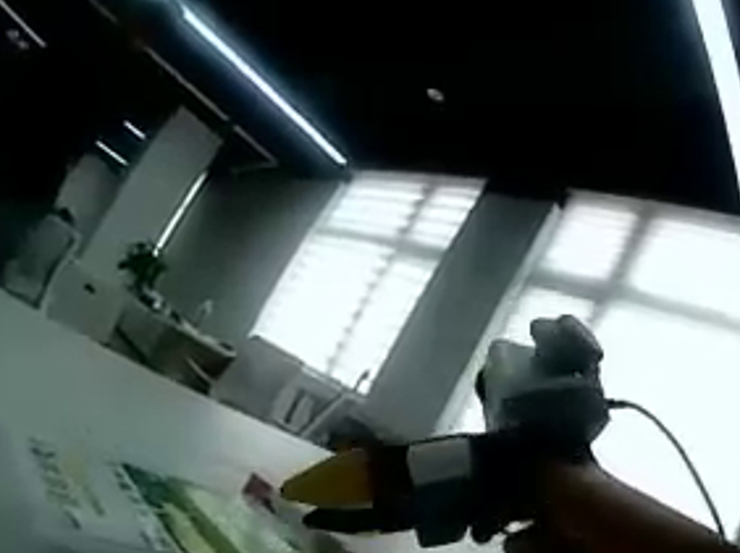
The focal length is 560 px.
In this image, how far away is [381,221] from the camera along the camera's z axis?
4.541 meters

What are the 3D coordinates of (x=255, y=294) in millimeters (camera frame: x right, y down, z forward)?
(-1041, 138, 4986)

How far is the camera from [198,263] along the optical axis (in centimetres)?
610.6

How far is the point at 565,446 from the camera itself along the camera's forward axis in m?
0.282

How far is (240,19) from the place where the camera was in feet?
13.465

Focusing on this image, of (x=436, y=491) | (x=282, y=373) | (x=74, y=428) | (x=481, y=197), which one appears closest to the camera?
(x=436, y=491)

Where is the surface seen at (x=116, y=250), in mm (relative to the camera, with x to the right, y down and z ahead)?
(-2750, -373, 5540)

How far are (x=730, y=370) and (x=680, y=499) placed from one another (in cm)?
65.9

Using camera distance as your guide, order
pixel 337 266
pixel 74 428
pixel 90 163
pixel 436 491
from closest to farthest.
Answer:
pixel 436 491
pixel 74 428
pixel 337 266
pixel 90 163

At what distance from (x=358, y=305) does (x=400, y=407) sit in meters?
1.021

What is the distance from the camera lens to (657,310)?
2.560 meters

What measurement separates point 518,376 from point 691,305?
102.32 inches

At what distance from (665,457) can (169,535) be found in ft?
8.106

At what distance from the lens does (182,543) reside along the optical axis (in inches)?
9.32

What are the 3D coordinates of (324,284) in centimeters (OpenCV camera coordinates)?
(-37.9, 5.8, 458.1)

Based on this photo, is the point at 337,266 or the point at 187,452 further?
the point at 337,266

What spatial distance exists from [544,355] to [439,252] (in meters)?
3.585

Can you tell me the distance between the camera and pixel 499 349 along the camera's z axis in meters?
0.334

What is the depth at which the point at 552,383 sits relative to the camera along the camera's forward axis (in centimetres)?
29.7

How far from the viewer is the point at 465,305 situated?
3.427 m

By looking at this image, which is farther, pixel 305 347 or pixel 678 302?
pixel 305 347

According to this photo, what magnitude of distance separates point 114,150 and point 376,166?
295.8 centimetres
